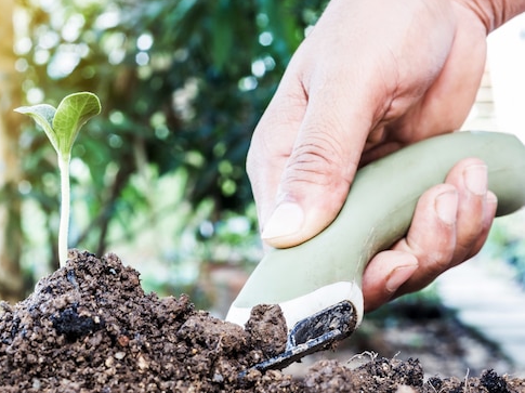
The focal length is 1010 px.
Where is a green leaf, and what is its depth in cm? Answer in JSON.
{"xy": [74, 118], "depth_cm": 33.4}
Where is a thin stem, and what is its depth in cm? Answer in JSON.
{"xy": [64, 209], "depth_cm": 34.8}
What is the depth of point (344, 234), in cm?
37.9
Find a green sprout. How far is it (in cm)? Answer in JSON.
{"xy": [64, 142], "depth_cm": 34.1}
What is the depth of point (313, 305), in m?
0.35
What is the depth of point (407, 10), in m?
0.46
